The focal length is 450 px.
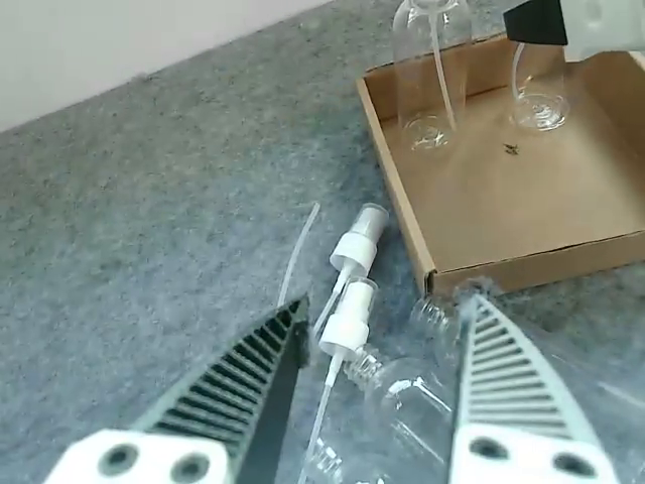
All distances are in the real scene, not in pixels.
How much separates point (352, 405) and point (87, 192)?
0.255 meters

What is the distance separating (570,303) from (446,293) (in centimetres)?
6.4

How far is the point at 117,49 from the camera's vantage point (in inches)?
15.53

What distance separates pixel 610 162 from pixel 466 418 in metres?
0.245

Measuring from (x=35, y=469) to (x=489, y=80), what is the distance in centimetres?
35.6

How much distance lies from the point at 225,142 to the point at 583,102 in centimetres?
24.7

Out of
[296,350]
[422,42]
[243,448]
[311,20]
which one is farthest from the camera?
[311,20]

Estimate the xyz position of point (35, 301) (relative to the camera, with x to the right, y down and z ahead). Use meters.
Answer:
(-0.187, 0.040, 0.298)

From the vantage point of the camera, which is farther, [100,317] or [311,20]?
[311,20]

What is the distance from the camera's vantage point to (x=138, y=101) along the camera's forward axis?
392mm

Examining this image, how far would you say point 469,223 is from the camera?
0.863 ft

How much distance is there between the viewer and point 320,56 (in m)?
0.375

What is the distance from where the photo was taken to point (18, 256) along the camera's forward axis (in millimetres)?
323

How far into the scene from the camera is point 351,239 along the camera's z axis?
0.253 metres

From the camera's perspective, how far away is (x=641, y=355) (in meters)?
0.210

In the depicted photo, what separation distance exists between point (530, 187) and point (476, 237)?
48 mm

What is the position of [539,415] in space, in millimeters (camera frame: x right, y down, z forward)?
(39, 31, 81)

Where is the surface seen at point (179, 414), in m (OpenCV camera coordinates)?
(-0.027, 0.034, 0.088)

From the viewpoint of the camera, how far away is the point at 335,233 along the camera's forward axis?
0.280 m

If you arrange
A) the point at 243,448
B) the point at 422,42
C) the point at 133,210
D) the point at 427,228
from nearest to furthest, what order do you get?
1. the point at 243,448
2. the point at 422,42
3. the point at 427,228
4. the point at 133,210

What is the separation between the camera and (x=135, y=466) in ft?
0.242

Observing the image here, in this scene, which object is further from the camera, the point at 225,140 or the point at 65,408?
the point at 225,140

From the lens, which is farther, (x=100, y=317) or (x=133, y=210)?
(x=133, y=210)
